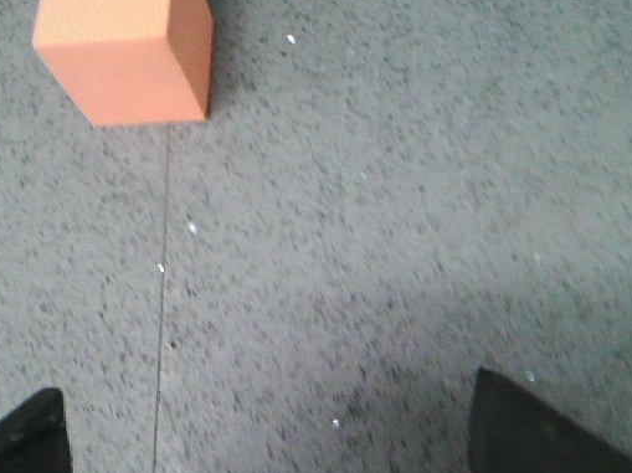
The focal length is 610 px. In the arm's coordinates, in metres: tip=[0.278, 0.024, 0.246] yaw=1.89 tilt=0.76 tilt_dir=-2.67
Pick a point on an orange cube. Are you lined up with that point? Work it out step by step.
Orange cube: at (122, 39)
Where the gripper would land if it went straight down: (326, 469)
Gap right in the picture ≈ -0.069 m
Gap up in the picture ≈ 0.168 m
Picture right, in the arm's axes = (cos(yaw), sin(yaw)) = (cos(1.89), sin(1.89)) = (-0.314, 0.949)
Picture up, in the arm's axes = (-sin(yaw), cos(yaw)) = (-0.949, -0.314)
Move = gap right · picture right + gap up · picture up = -0.069 · (-0.314, 0.949) + 0.168 · (-0.949, -0.314) = (-0.138, -0.118) m
Goal = tip + move = (0.278, 0.024) + (-0.138, -0.118) = (0.140, -0.094) m
Distance to move = √((-0.138)² + (-0.118)²) = 0.182 m
Lined up (within 0.02 m)? 0.182 ≥ 0.02, so no
